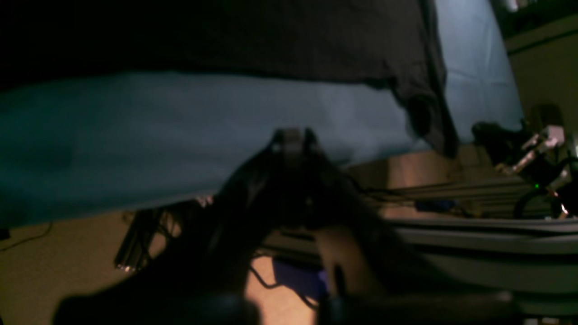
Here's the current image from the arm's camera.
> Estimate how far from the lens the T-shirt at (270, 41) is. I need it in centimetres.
26.0 centimetres
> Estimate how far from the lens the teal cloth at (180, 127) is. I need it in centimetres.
19.2 centimetres
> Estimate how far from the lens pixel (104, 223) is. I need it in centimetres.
77.3 centimetres
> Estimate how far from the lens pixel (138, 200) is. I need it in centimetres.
16.9 centimetres
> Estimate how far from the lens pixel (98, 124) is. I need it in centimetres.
16.0 centimetres
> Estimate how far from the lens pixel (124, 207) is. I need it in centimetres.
16.6 centimetres
